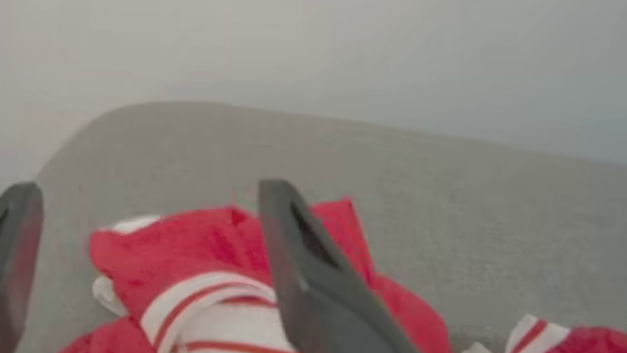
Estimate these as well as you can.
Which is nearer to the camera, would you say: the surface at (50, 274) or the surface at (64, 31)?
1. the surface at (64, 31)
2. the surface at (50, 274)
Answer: 2. the surface at (50, 274)
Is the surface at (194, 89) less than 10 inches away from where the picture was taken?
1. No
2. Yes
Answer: 1. No
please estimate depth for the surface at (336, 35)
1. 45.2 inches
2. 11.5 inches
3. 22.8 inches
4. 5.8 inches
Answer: 3. 22.8 inches
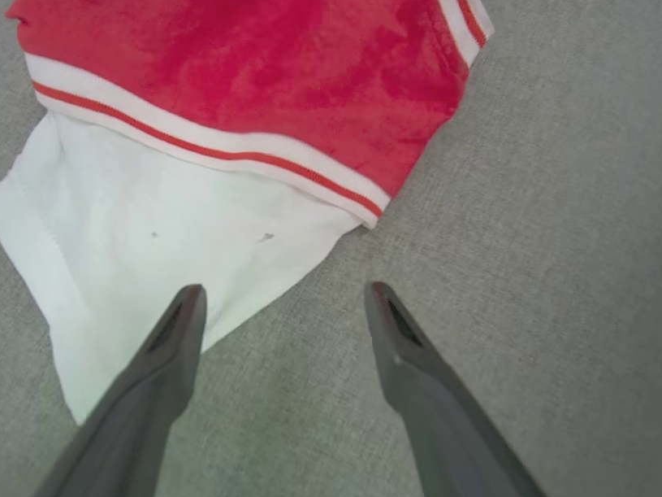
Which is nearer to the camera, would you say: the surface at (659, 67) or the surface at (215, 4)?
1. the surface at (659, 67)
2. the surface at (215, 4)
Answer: 2. the surface at (215, 4)
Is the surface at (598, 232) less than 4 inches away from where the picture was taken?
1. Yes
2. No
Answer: 2. No
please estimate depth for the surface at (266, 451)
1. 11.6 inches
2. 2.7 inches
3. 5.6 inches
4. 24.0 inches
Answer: 3. 5.6 inches
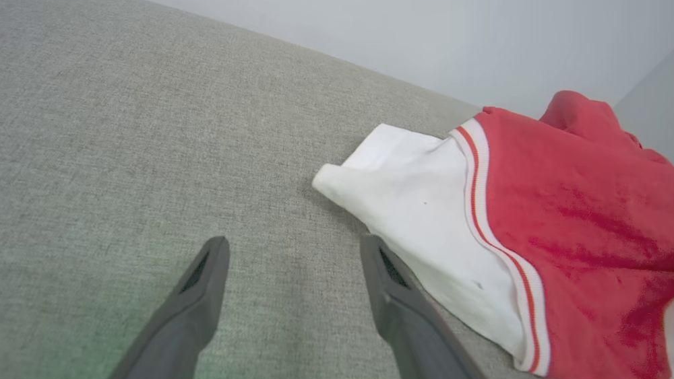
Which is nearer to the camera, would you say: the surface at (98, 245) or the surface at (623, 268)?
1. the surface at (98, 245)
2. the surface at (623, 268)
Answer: 1. the surface at (98, 245)
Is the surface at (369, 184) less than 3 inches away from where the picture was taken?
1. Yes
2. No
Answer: 2. No
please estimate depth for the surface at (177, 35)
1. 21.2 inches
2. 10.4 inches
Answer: 2. 10.4 inches
